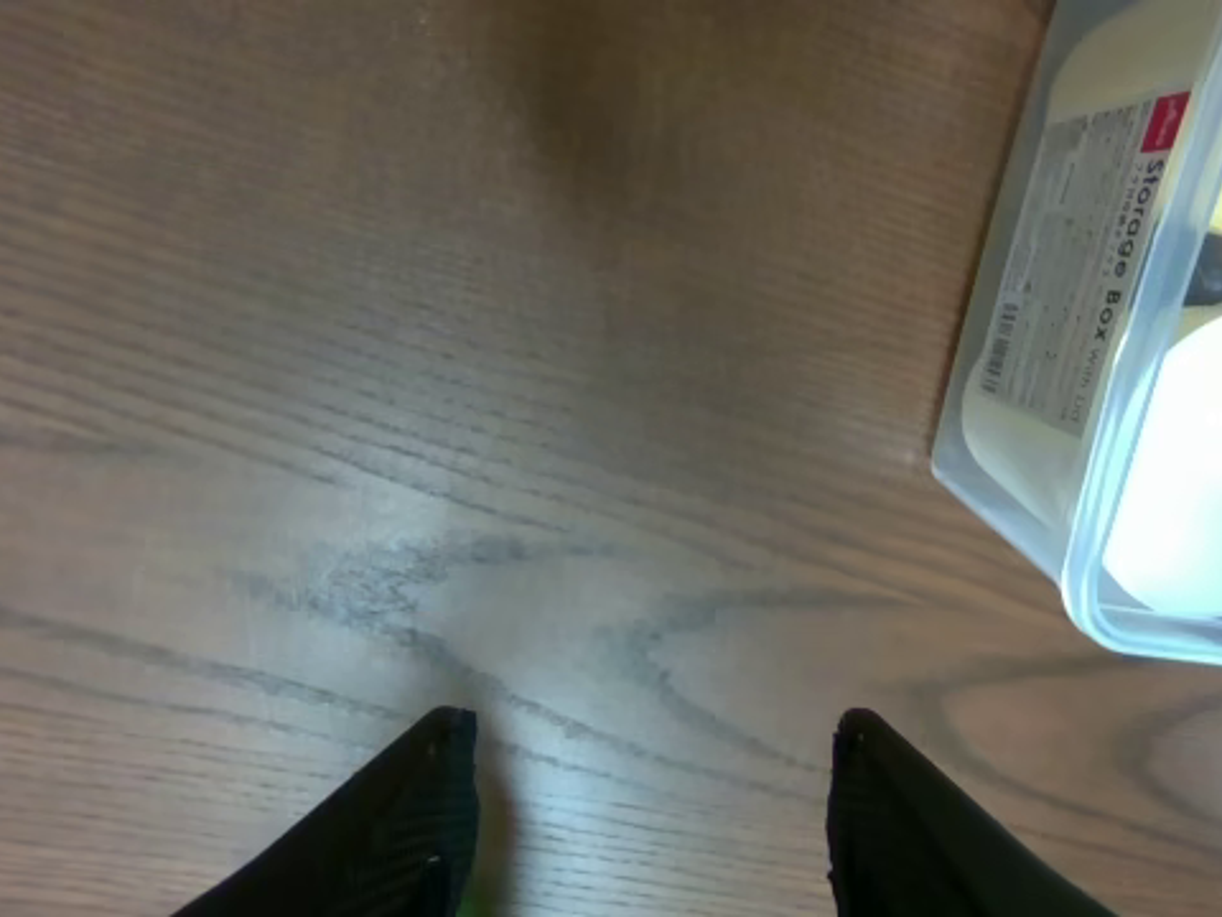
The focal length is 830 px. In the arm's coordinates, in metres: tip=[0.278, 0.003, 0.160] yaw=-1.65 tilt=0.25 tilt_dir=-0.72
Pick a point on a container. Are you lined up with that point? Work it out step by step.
Container: at (1123, 199)
Spot straight below the gripper: (552, 435)
Offset right in the picture: about 0.130 m
Offset up in the picture: about 0.070 m
Picture right, in the arm's axes = (cos(yaw), sin(yaw)) = (cos(-1.65), sin(-1.65)) = (-0.079, -0.997)
Picture up, in the arm's axes = (-sin(yaw), cos(yaw)) = (0.997, -0.079)
Move = offset right * picture right + offset up * picture up = 0.130 * (-0.079, -0.997) + 0.070 * (0.997, -0.079) = (0.060, -0.135) m
Target = tip + move = (0.278, 0.003) + (0.060, -0.135) = (0.338, -0.132) m
Length of the move = sqrt(0.060^2 + (-0.135)^2) = 0.148 m
Lined up (within 0.02 m)? 0.148 >= 0.02, so no
